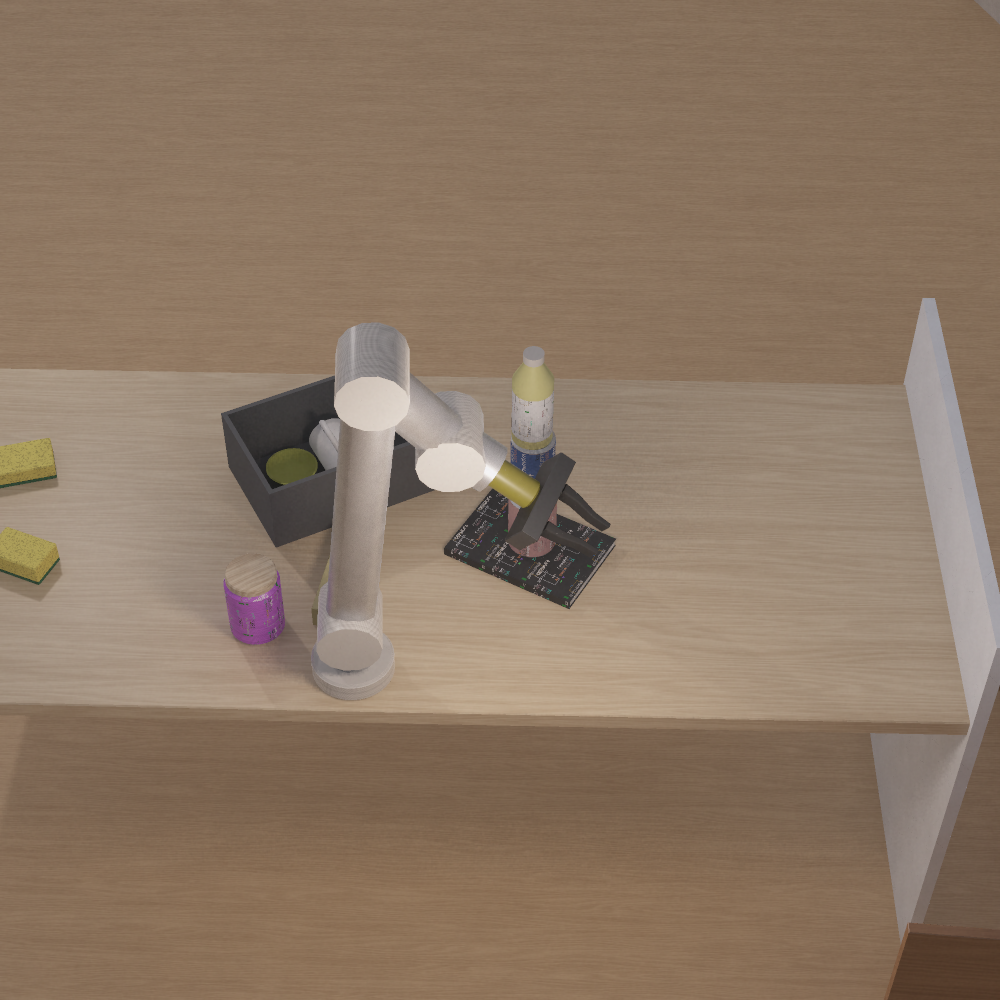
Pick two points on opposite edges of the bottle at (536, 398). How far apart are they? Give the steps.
Real size ≈ 5.8 cm
Edge pixels: (512, 398), (553, 398)
Size in the image = 553 - 512 = 41 px
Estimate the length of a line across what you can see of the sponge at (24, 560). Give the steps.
Real size ≈ 6.7 cm
Edge pixels: (19, 577), (33, 536)
Size in the image = √((33 - 19)² + (577 - 536)²) = 43 px
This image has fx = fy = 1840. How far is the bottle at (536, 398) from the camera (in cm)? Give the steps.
Depth = focal length × real size / size in the image = 1840 × 5.8 / 41 = 260.3 cm
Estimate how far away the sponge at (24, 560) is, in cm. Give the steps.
Depth = focal length × real size / size in the image = 1840 × 6.7 / 43 = 286.7 cm
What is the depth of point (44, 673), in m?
2.693
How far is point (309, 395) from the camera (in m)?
2.958
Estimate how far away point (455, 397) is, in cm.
245.3
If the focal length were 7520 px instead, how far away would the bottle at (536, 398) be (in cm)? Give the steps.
Depth = focal length × real size / size in the image = 7520 × 5.8 / 41 = 1063.8 cm
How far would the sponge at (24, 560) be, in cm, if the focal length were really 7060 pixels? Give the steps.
Depth = focal length × real size / size in the image = 7060 × 6.7 / 43 = 1100.0 cm
